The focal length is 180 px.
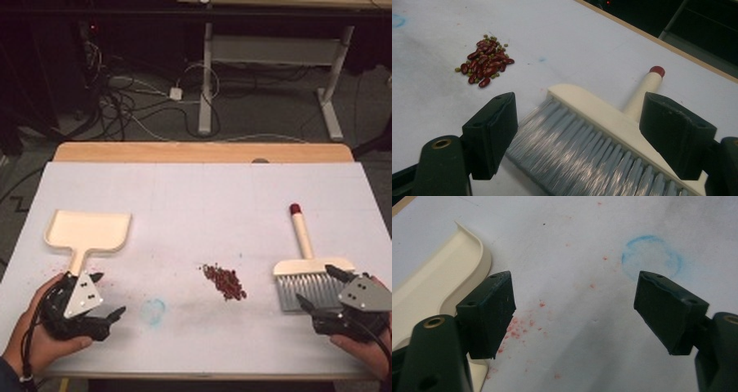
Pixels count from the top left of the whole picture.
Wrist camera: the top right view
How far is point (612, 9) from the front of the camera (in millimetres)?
1763

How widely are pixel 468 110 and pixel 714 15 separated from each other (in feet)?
5.511

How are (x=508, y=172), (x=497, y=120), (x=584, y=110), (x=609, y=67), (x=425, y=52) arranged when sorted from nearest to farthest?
(x=497, y=120), (x=508, y=172), (x=584, y=110), (x=425, y=52), (x=609, y=67)

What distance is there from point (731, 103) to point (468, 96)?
1.262 feet

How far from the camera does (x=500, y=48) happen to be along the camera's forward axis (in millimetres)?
237

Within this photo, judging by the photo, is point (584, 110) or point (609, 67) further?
point (609, 67)

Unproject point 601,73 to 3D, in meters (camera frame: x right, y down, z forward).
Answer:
(0.053, -0.035, 0.257)

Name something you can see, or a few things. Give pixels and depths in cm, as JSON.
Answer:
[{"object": "bristles", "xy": [584, 150], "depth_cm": 15.6}]

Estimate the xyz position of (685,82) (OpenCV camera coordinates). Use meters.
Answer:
(0.208, -0.027, 0.302)

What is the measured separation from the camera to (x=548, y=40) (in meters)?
0.288

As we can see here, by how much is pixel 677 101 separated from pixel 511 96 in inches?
9.97

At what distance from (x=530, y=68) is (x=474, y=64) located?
65 mm

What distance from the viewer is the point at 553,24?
1.093 ft

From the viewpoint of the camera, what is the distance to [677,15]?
1.388m

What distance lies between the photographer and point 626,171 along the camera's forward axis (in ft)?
0.497

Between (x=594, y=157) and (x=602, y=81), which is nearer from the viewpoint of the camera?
(x=594, y=157)

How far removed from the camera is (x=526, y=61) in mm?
236

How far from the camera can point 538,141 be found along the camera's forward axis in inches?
6.13
